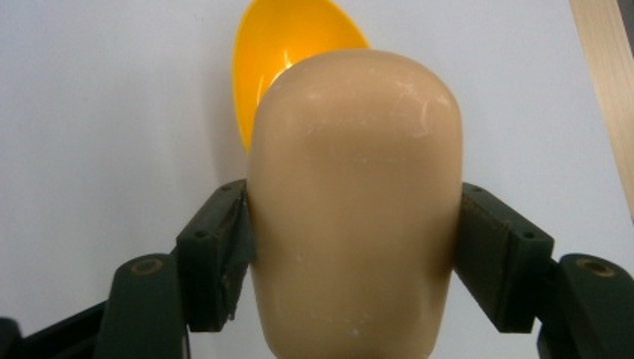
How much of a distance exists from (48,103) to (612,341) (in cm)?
23.8

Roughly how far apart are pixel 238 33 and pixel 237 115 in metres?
0.047

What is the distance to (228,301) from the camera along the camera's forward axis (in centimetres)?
7.5

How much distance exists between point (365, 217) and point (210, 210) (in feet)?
0.124

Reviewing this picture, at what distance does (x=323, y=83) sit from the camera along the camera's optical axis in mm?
74

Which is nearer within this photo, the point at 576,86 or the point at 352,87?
the point at 352,87

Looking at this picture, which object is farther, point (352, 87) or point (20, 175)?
point (20, 175)

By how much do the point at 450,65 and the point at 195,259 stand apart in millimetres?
232

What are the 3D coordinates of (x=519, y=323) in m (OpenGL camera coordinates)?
(0.046, -0.033, -0.073)

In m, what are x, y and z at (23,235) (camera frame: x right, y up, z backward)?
(-0.152, -0.029, -0.168)

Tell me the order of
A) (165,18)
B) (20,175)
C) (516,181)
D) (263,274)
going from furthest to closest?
1. (516,181)
2. (165,18)
3. (20,175)
4. (263,274)

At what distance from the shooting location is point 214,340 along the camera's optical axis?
186mm

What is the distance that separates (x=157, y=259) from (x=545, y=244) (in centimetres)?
8.0

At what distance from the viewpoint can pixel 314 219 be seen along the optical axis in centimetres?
7.9

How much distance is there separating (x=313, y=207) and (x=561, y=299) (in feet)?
0.173

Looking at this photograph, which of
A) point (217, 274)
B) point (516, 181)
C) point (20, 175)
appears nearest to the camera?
point (217, 274)

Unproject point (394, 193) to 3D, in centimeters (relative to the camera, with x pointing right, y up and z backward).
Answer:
(1.8, -0.3, -7.7)

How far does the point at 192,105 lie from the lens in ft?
0.632

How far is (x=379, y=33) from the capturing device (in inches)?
8.82

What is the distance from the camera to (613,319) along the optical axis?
0.051m

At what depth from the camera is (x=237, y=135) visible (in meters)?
0.197

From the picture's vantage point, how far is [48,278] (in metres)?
0.169

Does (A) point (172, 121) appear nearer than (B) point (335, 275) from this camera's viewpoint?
No
